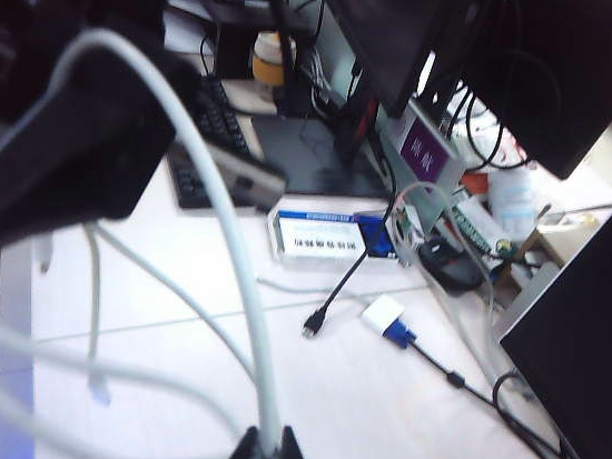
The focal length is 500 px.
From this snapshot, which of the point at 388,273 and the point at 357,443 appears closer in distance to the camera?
the point at 357,443

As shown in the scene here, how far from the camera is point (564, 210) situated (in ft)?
2.864

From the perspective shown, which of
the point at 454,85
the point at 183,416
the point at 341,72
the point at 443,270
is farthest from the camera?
the point at 341,72

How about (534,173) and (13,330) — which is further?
(534,173)

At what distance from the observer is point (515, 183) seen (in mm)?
836

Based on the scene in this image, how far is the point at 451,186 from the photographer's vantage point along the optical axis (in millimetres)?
818

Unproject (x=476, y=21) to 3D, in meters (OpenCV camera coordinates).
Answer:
(0.279, -0.340, 0.829)

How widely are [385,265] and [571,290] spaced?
0.393 metres

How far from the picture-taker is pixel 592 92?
0.690m

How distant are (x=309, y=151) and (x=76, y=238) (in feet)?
1.492

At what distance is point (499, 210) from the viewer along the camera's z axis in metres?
0.844

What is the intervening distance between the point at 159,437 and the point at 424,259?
0.475 m

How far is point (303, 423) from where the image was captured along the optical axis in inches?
22.72

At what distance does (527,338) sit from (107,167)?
42.5cm

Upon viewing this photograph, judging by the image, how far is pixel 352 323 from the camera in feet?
2.308

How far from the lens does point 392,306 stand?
0.728 m

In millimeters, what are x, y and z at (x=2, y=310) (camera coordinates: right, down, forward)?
(-356, 96, 607)
